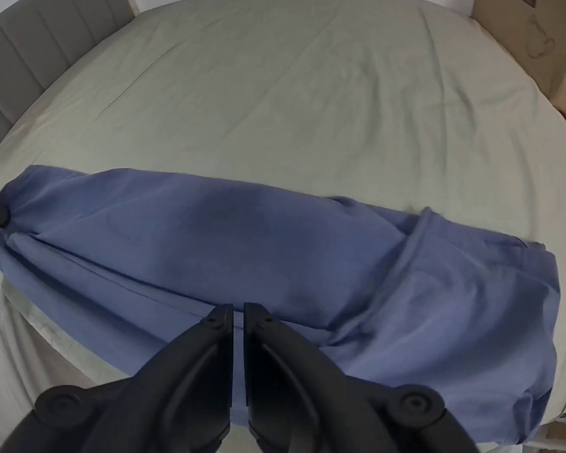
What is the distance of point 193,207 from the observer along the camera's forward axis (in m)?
0.193

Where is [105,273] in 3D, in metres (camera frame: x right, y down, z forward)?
(-0.150, 0.045, 0.170)

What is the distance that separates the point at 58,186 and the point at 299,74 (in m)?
0.351

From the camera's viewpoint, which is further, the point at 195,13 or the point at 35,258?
the point at 195,13

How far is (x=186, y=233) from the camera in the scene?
18.5 cm

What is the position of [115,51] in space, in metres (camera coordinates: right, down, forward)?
(-0.439, -0.484, 0.436)

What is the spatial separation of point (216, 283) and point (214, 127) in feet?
0.566

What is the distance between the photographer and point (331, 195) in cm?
20.2

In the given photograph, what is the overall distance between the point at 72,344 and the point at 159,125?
0.880ft

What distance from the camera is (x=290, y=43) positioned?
33.1cm

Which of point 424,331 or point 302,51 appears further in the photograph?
point 302,51

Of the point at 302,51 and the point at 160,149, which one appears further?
the point at 302,51

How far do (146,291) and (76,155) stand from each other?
25.3cm

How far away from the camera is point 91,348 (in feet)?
0.473

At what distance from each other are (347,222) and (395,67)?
281mm

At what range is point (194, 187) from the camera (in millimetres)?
202

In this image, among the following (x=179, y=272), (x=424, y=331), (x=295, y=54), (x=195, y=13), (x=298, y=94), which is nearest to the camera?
(x=424, y=331)

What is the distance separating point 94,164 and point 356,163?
30.6 cm

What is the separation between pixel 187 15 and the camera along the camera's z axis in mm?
497

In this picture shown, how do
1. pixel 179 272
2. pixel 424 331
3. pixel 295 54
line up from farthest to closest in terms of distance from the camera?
pixel 295 54
pixel 179 272
pixel 424 331

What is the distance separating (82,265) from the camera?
16.9cm

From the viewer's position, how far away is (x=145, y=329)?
15.6 centimetres

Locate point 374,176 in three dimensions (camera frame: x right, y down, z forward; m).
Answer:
(0.084, -0.042, 0.209)
